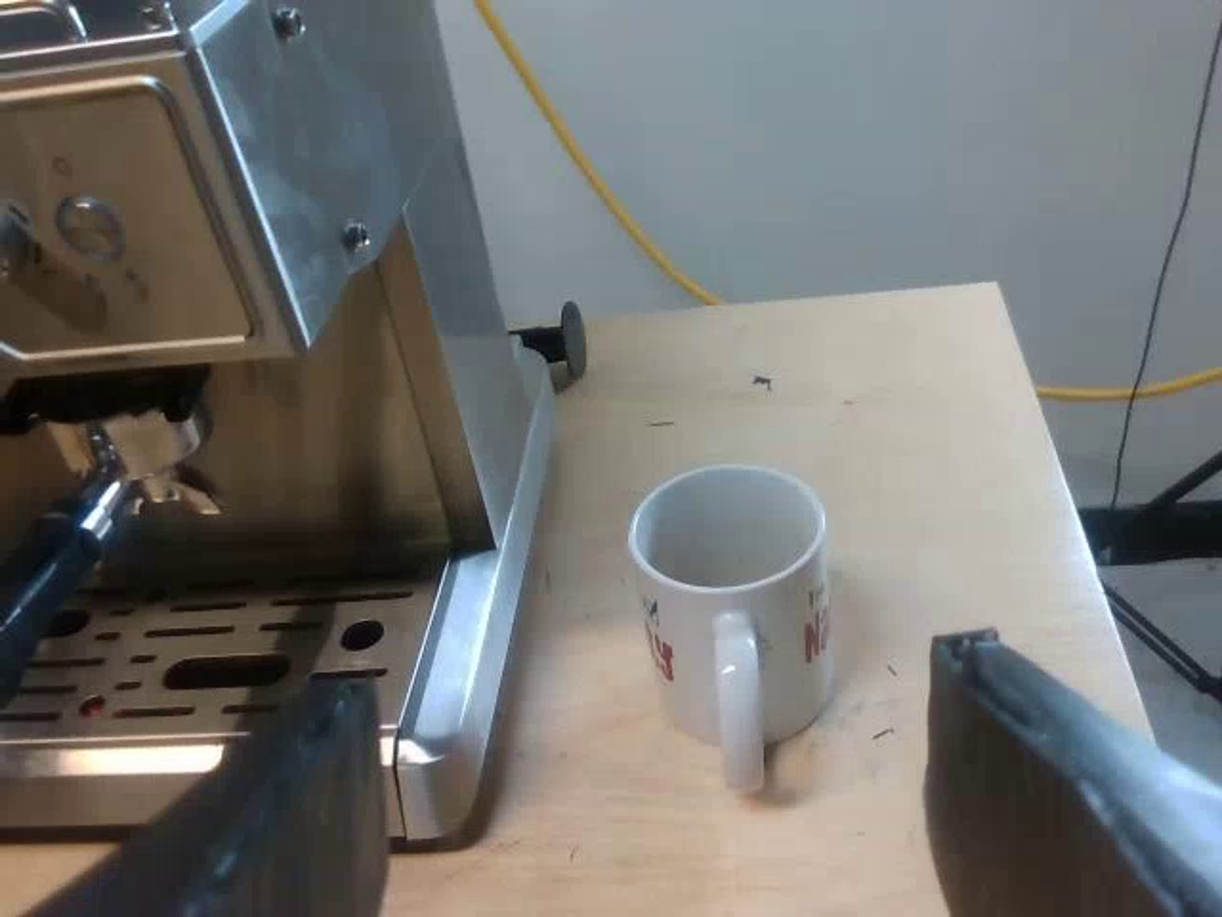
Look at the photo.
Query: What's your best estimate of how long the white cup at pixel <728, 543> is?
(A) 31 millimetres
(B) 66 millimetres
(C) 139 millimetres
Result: (C) 139 millimetres
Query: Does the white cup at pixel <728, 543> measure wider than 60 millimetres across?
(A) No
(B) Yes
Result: (B) Yes
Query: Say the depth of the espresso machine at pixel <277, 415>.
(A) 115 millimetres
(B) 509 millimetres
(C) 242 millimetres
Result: (B) 509 millimetres
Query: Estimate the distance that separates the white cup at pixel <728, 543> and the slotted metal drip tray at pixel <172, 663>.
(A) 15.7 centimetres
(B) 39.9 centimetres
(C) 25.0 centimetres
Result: (C) 25.0 centimetres
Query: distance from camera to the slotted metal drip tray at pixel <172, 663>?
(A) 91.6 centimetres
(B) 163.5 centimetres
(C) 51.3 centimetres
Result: (C) 51.3 centimetres
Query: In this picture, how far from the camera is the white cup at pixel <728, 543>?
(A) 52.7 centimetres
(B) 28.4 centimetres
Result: (A) 52.7 centimetres
